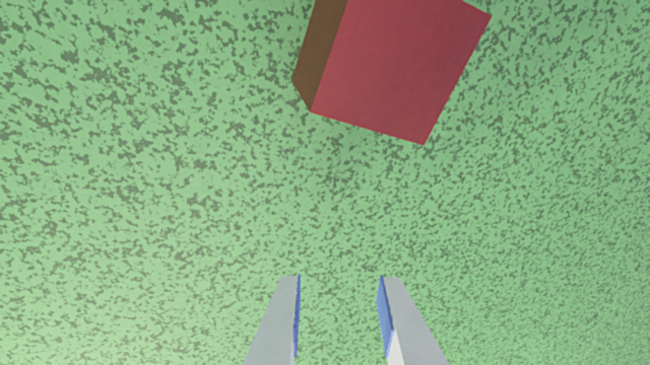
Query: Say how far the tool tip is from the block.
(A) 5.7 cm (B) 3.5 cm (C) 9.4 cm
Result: (C) 9.4 cm
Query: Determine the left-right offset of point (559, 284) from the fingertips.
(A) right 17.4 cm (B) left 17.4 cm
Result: (A) right 17.4 cm
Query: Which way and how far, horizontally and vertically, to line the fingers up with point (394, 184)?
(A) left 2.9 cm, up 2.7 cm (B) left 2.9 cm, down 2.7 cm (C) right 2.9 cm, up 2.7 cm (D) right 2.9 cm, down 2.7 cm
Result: (C) right 2.9 cm, up 2.7 cm
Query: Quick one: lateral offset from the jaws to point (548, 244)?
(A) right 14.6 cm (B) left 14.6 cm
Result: (A) right 14.6 cm
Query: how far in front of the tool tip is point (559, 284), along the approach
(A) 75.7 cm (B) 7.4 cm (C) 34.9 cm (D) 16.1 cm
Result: (B) 7.4 cm
